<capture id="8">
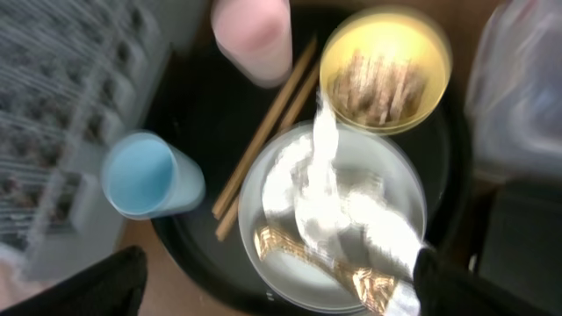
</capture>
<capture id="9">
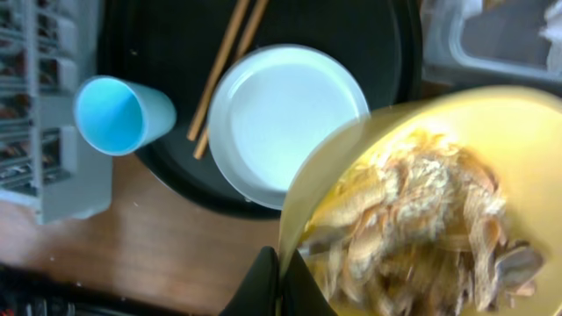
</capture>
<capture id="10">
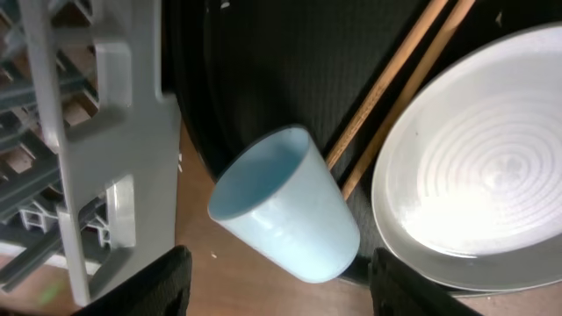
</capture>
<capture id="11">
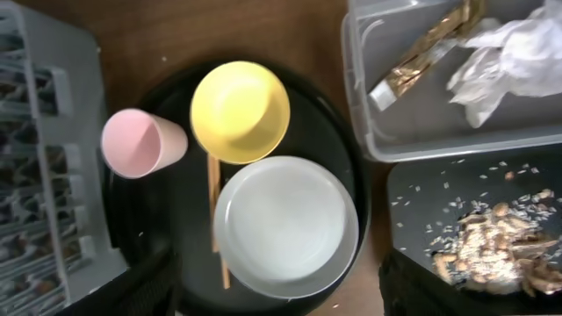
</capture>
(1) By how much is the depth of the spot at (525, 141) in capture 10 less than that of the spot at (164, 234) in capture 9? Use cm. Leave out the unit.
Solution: 22.3
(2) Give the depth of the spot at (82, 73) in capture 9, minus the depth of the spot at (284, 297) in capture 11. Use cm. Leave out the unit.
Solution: -6.5
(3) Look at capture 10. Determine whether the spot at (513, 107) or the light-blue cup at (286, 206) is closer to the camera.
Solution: light-blue cup at (286, 206)
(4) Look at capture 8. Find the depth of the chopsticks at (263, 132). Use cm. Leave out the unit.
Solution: 34.0
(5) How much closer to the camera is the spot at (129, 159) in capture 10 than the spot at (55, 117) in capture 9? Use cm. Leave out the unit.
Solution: 13.9
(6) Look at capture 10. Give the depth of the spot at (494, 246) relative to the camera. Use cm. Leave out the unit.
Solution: 22.3
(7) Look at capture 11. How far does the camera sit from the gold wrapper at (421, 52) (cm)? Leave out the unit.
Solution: 32.6
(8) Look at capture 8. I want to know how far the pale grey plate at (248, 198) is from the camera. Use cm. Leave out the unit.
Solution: 32.1
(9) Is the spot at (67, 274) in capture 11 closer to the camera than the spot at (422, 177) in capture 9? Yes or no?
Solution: No.
